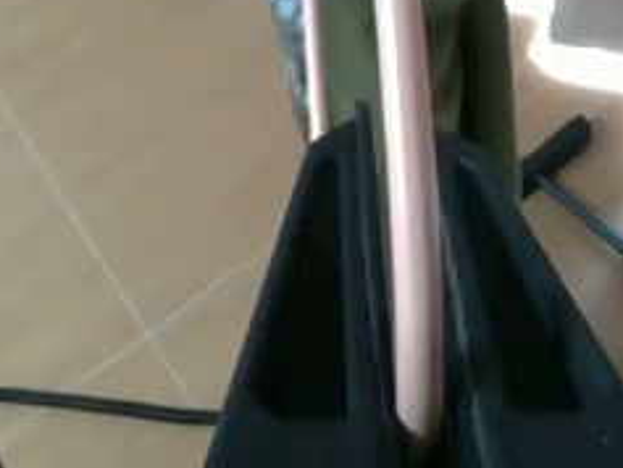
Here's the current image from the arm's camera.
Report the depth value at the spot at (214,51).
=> From where the picture was taken, the spot at (214,51) is about 58.9 inches away.
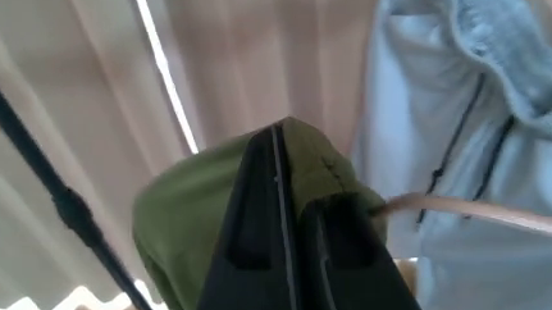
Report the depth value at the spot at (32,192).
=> From where the picture was taken, the spot at (32,192) is about 34.1 inches away.
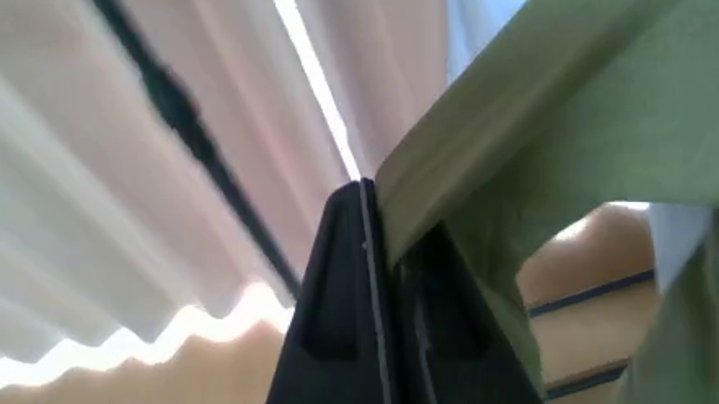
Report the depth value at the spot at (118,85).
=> From where the picture was taken, the spot at (118,85) is about 29.6 inches away.
